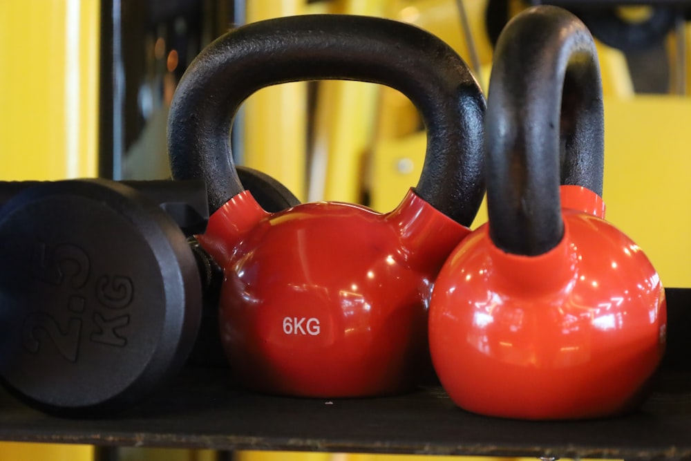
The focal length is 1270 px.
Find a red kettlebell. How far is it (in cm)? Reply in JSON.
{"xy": [545, 252], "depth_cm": 57.9}
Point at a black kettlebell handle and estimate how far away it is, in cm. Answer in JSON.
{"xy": [331, 61], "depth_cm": 70.4}
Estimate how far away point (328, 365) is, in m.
0.66
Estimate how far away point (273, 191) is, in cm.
82.5
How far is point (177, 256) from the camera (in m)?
0.60
